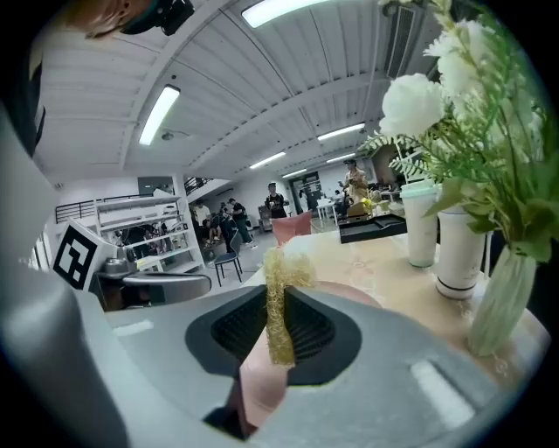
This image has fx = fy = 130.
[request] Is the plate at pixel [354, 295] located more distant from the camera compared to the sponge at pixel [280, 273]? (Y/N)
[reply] Y.
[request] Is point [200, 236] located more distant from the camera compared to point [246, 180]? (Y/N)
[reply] N.
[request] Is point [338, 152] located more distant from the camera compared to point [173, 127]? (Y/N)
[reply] Y.
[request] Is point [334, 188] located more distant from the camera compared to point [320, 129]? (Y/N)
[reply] Y.
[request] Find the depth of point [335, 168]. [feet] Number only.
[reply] 16.0
